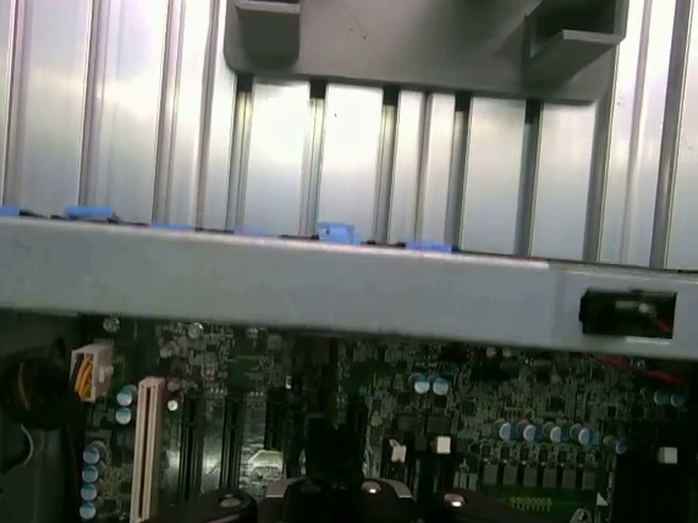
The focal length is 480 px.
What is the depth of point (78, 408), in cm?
19.8
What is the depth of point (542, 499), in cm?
24.8
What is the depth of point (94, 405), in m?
0.24
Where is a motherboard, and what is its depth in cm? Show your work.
Pixel: (531, 428)
Edge pixels: (85, 421), (670, 445)
Apparent span = sqrt((670 - 85)^2 + (445 - 421)^2) = 585 px
Real span: about 30.0 cm
Depth = focal length * real span / apparent span = 480 * 30.0 / 585 = 24.6 cm
